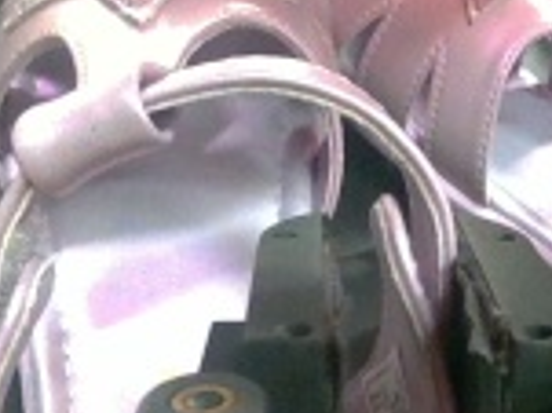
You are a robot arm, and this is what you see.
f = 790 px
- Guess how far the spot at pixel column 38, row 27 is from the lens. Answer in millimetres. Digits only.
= 117
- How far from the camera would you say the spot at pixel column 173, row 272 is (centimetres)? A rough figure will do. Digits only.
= 11
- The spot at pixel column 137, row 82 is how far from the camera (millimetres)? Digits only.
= 103
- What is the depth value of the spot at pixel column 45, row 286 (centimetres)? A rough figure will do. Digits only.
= 10
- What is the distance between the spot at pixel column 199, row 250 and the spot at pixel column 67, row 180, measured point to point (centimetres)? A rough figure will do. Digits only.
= 2
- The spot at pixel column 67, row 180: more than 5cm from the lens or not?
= yes
